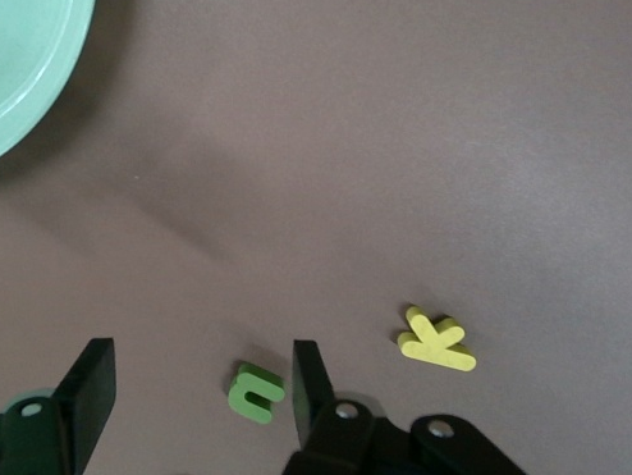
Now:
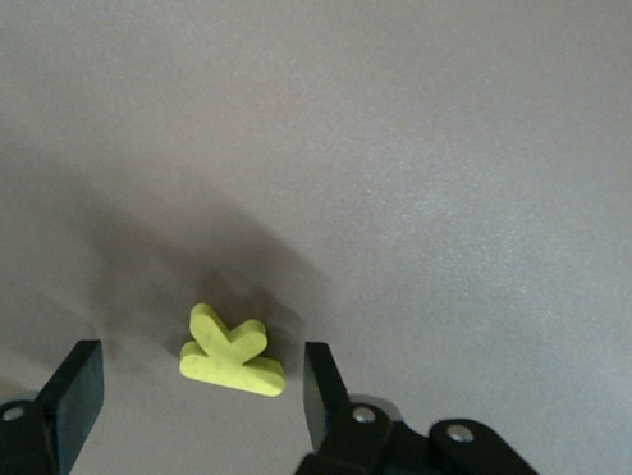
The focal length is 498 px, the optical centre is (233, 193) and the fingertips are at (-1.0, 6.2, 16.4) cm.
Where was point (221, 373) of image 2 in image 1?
[430, 354]
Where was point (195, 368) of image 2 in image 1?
[412, 350]
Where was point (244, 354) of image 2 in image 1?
[448, 341]
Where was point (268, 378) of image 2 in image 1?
[462, 358]
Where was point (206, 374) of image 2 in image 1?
[420, 355]
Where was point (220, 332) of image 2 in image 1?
[431, 326]
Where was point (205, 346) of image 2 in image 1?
[420, 335]
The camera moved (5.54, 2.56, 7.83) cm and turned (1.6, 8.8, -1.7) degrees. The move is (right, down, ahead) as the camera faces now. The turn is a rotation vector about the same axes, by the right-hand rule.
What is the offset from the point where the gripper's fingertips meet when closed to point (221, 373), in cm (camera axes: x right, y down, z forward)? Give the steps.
In image 1: (430, 354)
Lens distortion: small
Corrected for the turn = (430, 354) rotated by (-1.6, -8.8, 1.7) degrees = (343, 366)
Shift in x = 343 - 221 = 122 px
Pixels from centre = 343 - 233 = 110 px
Depth = (focal length * move right - pixels from centre * move ahead) / shift = (498 * 5.54 - 110 * 7.83) / 122 = (2758.92 - 861.3) / 122 = 1897.62 / 122 = 15.6 cm
Right of the camera = (x - centre x) * depth / focal length = (221 - 233) * 15.6 / 498 = -0.4 cm
Down from the camera = (y - centre y) * depth / focal length = (373 - 193) * 15.6 / 498 = 5.6 cm
From the fingertips = (right, down, depth) - fingertips = (-0.4, 5.6, 15.6) - (-1.0, 6.2, 16.4) = (0.6, -0.6, -0.8) cm
If I closed now, would that point be between the fingertips? yes
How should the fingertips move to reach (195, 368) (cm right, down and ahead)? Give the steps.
In image 1: (412, 350)
Lens distortion: small
Corrected for the turn = (412, 350) rotated by (-1.6, -8.8, 1.7) degrees = (326, 363)
Shift in x = 326 - 195 = 131 px
Pixels from centre = 326 - 233 = 93 px
Depth = (focal length * move right - pixels from centre * move ahead) / shift = (498 * 5.54 - 93 * 7.83) / 131 = (2758.92 - 728.19) / 131 = 2030.73 / 131 = 15.5 cm
Right of the camera = (x - centre x) * depth / focal length = (195 - 233) * 15.5 / 498 = -1.2 cm
Down from the camera = (y - centre y) * depth / focal length = (368 - 193) * 15.5 / 498 = 5.4 cm
From the fingertips = (right, down, depth) - fingertips = (-1.2, 5.4, 15.5) - (-1.0, 6.2, 16.4) = (-0.2, -0.8, -0.9) cm
If I closed now, would that point be between the fingertips? yes
